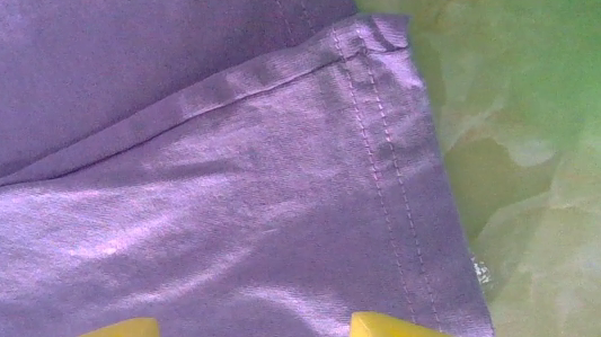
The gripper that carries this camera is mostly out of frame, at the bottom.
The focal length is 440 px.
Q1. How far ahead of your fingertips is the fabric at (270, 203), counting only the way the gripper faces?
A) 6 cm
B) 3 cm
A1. A

